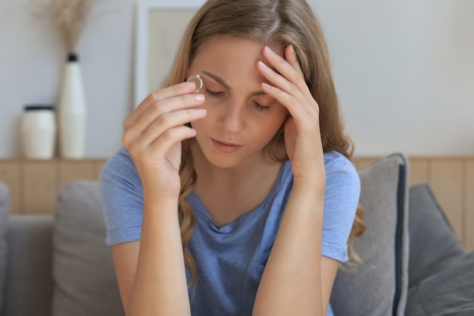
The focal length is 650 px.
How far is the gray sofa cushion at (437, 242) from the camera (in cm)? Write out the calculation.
Opposite edges: (418, 184), (417, 283)
Actual size ≈ 29.7 cm
Size in the image = √((418 − 417)² + (283 − 184)²) = 99 px
Depth = focal length × actual size / size in the image = 650 × 29.7 / 99 = 195.0 cm
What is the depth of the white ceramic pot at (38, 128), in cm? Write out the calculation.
Opposite edges: (38, 105), (38, 158)
Actual size ≈ 24.0 cm
Size in the image = 158 − 105 = 53 px
Depth = focal length × actual size / size in the image = 650 × 24.0 / 53 = 294.3 cm
